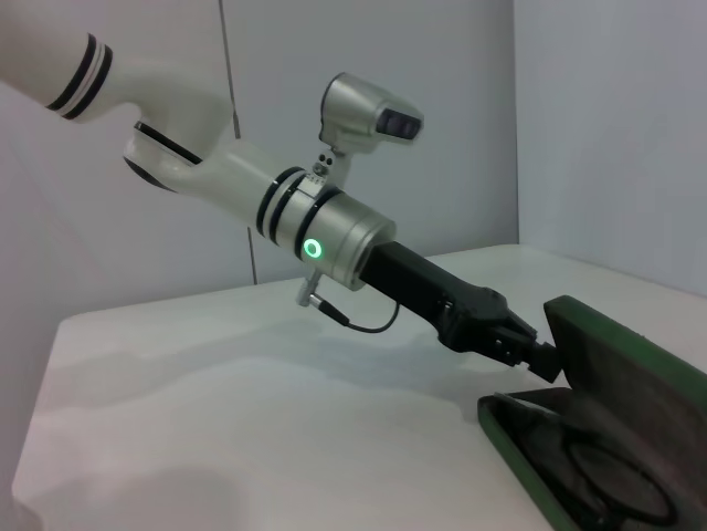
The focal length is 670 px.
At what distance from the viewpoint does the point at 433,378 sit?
22.15 inches

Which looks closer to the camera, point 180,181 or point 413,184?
point 180,181

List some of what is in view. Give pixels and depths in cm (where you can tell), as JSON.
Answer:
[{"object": "case", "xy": [515, 438], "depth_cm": 44.0}, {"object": "glasses", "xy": [614, 478]}]

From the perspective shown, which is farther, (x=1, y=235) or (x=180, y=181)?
(x=1, y=235)

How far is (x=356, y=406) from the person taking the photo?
0.523 meters

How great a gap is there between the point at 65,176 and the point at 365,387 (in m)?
0.453

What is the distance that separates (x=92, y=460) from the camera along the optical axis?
47.5 cm

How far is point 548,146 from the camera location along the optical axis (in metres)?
0.897

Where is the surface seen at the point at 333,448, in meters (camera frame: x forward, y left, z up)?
(0.466, 0.019, -0.126)

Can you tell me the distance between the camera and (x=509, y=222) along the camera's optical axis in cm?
101.0

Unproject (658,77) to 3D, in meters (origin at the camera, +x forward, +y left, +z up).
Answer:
(0.699, -0.308, 0.195)

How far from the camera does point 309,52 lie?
2.748 ft

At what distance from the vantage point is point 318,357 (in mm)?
622

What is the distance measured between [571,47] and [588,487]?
60.7 cm

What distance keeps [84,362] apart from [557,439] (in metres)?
0.453

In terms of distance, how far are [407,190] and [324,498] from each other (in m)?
0.586

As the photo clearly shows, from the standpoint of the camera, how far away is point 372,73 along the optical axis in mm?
875
